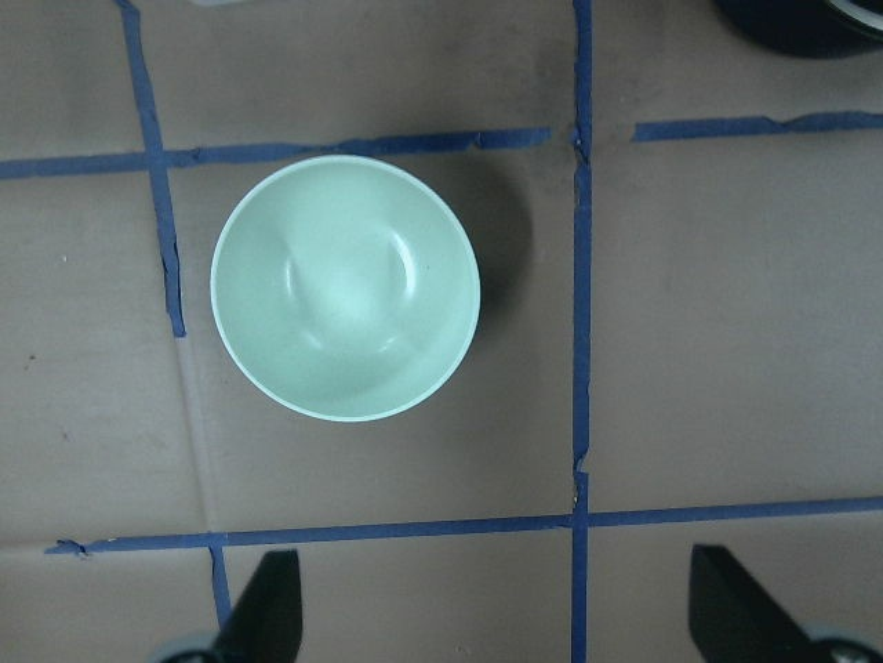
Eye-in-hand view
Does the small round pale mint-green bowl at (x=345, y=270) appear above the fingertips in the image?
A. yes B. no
A
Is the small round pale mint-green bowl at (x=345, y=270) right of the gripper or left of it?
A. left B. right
A
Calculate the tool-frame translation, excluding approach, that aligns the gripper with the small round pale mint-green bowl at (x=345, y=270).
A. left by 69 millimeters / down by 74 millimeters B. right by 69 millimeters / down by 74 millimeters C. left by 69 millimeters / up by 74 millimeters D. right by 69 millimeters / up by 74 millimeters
C
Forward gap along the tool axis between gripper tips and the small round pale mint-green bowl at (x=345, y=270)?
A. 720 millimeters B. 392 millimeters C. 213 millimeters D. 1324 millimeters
C
